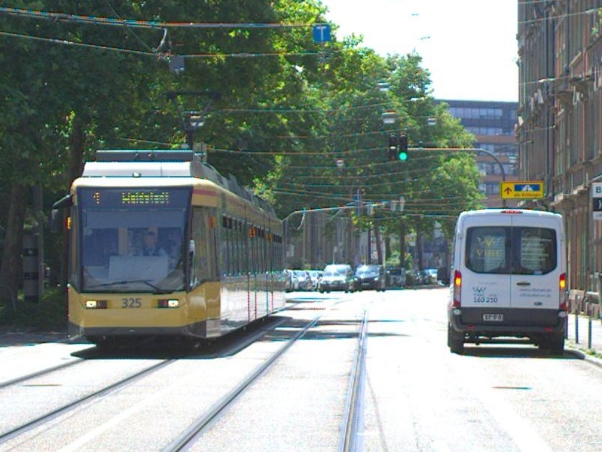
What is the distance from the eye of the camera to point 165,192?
44.2m

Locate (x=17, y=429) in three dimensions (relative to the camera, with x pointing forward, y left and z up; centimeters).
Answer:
(2400, 263, -187)

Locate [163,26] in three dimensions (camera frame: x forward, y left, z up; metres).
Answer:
(60.83, 3.22, 4.62)

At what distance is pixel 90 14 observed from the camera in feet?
163

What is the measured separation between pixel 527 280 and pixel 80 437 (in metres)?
22.4

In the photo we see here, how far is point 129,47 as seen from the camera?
59.0m

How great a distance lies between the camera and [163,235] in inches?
1993

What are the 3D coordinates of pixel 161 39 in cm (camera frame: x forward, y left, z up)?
(5950, 318, 423)

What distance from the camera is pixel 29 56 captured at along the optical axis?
56866 mm

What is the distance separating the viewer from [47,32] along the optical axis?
56.1m

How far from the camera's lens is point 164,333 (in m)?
43.7

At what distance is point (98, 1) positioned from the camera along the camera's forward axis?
194 ft

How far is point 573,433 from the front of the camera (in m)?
23.9
